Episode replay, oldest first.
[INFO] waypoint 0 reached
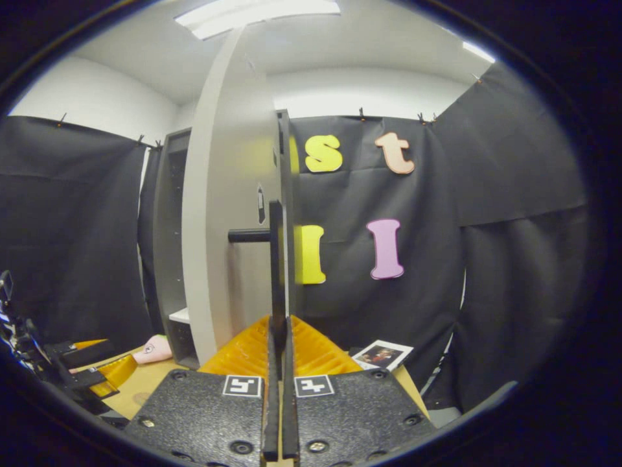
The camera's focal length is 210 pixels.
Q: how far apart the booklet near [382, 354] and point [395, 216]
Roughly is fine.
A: ~57 centimetres
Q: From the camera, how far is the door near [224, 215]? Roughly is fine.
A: ~11 centimetres
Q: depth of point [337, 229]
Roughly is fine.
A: ~82 centimetres
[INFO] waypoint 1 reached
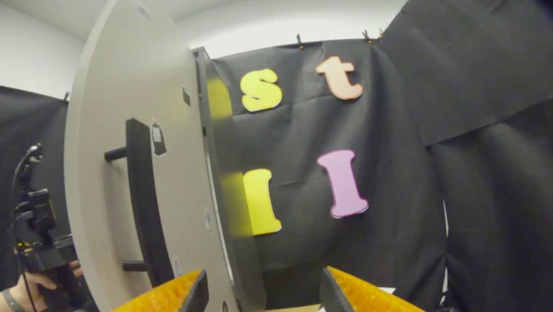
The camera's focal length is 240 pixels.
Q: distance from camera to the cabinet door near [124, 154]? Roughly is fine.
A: ~14 centimetres
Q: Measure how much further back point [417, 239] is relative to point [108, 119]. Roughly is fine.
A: ~54 centimetres
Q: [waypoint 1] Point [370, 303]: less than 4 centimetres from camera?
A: No
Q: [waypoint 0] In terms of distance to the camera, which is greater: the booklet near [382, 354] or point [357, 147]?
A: Point [357, 147]
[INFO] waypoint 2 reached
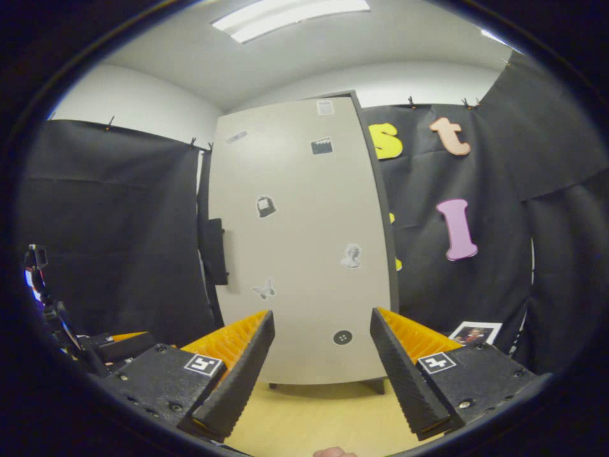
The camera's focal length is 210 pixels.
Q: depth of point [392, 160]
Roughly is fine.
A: ~94 centimetres
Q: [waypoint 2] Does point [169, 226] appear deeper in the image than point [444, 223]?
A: No
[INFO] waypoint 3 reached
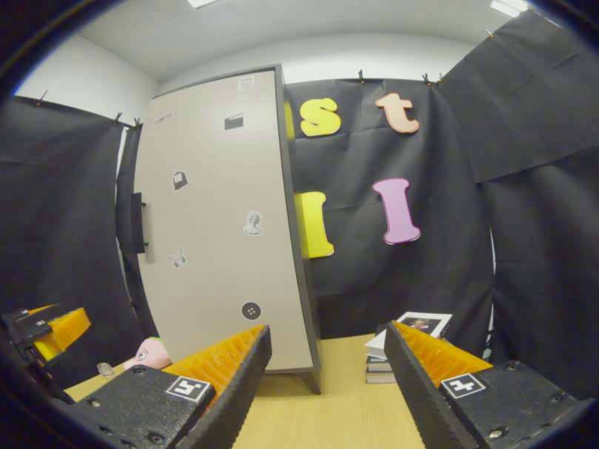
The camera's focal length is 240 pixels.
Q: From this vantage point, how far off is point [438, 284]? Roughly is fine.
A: ~88 centimetres
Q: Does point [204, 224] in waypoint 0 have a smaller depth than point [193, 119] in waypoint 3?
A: Yes
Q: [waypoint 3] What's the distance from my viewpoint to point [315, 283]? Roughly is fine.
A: ~100 centimetres
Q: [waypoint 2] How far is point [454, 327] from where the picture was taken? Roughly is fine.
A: ~69 centimetres
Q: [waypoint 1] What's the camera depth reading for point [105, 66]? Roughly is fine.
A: ~14 centimetres
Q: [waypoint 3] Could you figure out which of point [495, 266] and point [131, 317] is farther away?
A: Point [131, 317]
